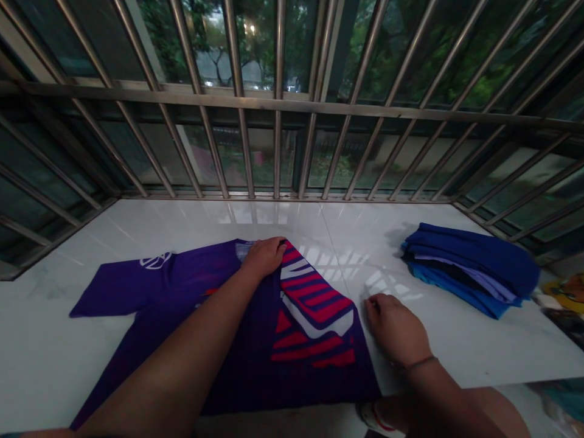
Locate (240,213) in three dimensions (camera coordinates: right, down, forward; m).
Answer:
(-0.234, -0.032, 0.875)

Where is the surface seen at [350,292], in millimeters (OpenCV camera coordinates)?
(147, 241, 480)

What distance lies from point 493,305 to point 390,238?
0.30 metres

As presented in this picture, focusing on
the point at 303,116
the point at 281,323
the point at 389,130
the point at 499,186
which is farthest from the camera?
the point at 499,186

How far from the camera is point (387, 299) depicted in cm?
39.5

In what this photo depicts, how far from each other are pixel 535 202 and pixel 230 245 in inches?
41.14

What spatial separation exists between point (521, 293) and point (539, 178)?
51.8cm

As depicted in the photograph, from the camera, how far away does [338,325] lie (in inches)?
15.92

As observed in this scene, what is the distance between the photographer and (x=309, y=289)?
472 millimetres

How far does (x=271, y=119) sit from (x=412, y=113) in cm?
41.1

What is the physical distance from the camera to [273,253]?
50.2 centimetres

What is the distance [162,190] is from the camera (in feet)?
2.63

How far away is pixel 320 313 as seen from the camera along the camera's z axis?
1.418 feet

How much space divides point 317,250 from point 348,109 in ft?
2.96

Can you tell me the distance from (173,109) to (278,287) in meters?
0.67

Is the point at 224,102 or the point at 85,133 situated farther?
the point at 85,133

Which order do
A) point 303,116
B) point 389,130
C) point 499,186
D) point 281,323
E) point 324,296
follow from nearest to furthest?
point 281,323 < point 324,296 < point 303,116 < point 389,130 < point 499,186

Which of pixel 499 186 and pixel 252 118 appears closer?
pixel 252 118

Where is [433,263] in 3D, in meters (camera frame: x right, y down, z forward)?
(0.371, 0.155, 0.494)

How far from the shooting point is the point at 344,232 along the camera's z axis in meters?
0.99

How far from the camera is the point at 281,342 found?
0.38 meters

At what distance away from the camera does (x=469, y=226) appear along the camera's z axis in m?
0.76
